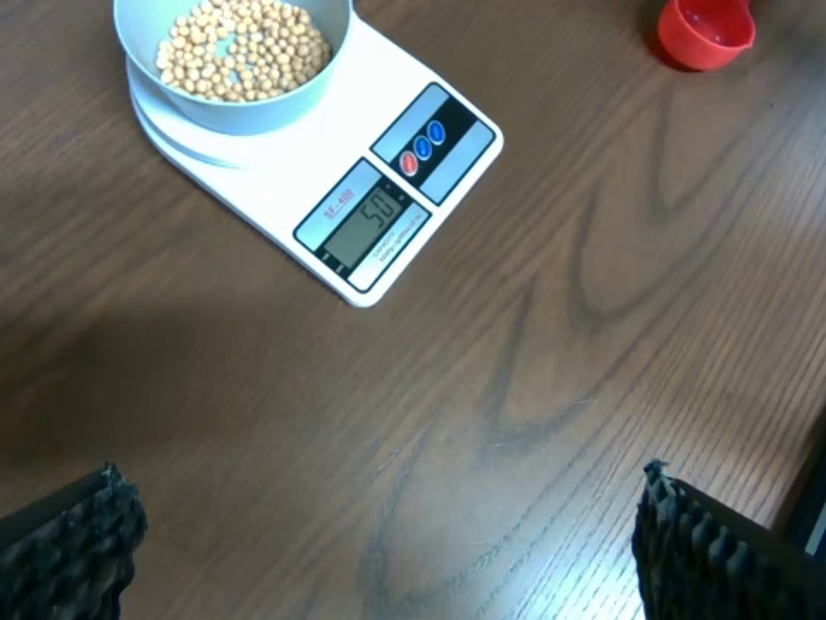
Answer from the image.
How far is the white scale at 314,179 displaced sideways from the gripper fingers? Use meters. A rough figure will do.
Left by 0.05 meters.
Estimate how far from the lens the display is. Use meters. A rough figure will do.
0.33 meters.
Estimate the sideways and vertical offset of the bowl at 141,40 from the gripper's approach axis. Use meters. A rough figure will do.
Left by 0.13 meters and up by 0.07 meters.
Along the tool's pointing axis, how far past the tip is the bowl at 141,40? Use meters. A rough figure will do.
0.26 meters.
